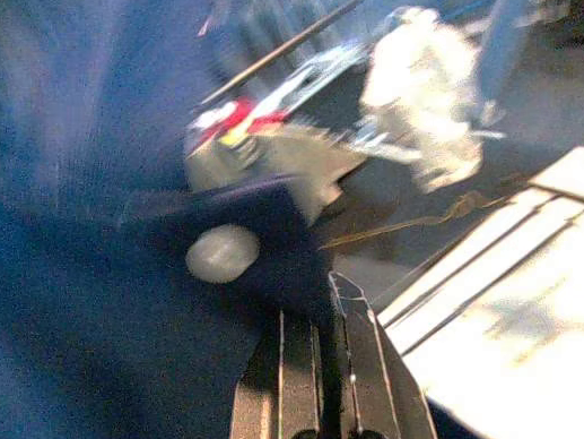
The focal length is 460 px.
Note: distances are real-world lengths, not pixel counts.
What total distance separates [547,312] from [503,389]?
198 millimetres

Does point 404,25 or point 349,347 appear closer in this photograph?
point 349,347

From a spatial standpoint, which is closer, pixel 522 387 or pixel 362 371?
pixel 362 371

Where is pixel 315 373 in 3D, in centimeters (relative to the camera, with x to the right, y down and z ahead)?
(0.4, 2.5, 7.3)

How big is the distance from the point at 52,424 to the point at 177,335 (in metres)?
0.038

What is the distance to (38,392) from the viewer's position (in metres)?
0.104

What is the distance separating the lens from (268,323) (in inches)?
3.32

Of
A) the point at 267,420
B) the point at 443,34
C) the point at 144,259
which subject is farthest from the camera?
the point at 443,34

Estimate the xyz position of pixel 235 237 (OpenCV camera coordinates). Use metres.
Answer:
(-0.010, 0.003, 0.080)

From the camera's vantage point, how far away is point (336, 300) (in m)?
0.083

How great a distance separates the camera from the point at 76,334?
0.339 feet

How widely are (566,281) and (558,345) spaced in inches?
6.44

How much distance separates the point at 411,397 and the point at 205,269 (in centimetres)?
4.2

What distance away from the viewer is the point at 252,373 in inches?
2.90

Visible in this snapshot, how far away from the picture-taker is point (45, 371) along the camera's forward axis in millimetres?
104

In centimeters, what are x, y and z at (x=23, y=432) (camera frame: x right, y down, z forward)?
(-6.2, 4.9, 10.2)

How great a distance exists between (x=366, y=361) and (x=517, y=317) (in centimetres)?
105.2

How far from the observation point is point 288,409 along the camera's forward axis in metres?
0.068

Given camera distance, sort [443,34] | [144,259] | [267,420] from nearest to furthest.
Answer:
[267,420] < [144,259] < [443,34]

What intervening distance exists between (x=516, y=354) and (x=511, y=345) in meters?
0.023

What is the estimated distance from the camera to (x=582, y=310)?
928 mm

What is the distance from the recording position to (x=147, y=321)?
98 mm
